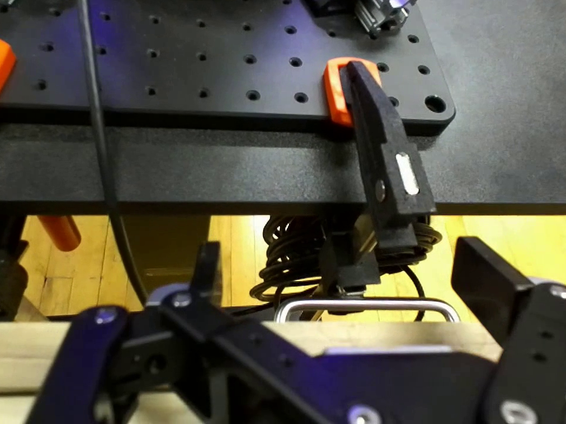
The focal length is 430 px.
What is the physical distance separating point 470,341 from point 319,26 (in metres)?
0.19

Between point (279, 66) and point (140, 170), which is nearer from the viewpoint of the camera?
point (140, 170)

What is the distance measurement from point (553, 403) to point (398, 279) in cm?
105.0

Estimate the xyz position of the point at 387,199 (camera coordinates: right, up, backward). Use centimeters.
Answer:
(4.2, 0.5, -17.5)

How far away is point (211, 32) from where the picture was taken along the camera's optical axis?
236 millimetres

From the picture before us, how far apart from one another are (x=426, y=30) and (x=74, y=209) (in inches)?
9.09

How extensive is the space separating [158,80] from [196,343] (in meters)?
0.16

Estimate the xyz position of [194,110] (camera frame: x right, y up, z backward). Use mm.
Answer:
(-44, 50, -210)

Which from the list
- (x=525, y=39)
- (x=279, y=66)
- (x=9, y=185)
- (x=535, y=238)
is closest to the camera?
(x=9, y=185)

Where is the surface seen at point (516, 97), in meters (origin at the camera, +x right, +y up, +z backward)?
(0.146, 0.072, -0.278)

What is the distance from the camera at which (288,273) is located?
1.039 feet

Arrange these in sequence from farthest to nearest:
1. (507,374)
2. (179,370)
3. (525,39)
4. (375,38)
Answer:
1. (525,39)
2. (375,38)
3. (179,370)
4. (507,374)

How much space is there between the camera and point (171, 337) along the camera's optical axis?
0.10 meters

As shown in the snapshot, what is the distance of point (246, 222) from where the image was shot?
1.08 metres

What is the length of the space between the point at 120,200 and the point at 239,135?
0.07 metres

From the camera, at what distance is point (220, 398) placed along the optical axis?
95mm

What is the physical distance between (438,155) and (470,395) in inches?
7.02

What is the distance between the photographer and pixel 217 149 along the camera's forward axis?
215mm

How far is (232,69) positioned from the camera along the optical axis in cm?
22.7

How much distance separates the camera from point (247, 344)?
8.8 cm

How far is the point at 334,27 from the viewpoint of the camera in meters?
0.26

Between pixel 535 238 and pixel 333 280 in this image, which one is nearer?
pixel 333 280

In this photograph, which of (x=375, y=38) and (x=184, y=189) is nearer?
(x=184, y=189)
